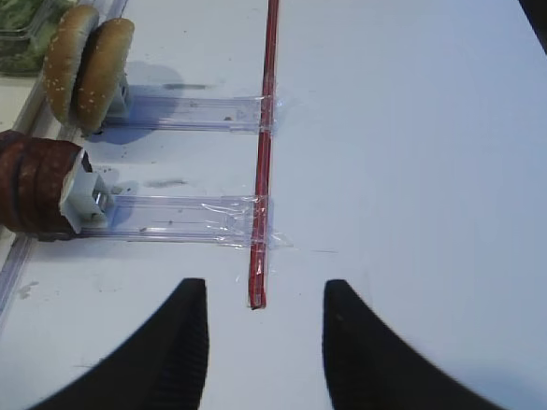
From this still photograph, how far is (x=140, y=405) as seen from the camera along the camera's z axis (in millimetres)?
67

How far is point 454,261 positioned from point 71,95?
0.958 ft

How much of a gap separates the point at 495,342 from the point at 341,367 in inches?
9.05

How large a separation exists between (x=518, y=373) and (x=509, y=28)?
0.35 m

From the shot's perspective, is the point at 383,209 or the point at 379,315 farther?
the point at 383,209

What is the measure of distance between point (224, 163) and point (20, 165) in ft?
0.47

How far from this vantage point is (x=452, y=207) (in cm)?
34.2

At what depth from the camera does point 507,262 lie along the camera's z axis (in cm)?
31.7

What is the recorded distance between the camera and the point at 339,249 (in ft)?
1.06

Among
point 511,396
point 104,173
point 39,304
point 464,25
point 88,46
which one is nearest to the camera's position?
point 511,396

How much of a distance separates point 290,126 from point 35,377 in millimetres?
256

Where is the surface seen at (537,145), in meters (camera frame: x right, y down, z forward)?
(0.214, -0.049, 0.377)

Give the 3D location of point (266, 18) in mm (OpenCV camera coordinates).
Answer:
(-8, -196, 474)

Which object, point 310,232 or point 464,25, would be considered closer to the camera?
point 310,232

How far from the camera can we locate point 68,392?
7.1 centimetres

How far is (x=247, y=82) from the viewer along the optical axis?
418mm

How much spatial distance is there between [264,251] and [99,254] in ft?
0.38

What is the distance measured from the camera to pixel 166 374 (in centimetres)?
8.1

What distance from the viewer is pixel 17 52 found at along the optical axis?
0.40 metres

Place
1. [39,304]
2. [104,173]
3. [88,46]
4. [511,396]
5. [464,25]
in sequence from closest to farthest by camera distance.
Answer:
[511,396]
[39,304]
[88,46]
[104,173]
[464,25]

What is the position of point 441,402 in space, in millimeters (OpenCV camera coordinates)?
(24, 29, 68)

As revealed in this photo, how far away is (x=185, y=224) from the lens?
333mm
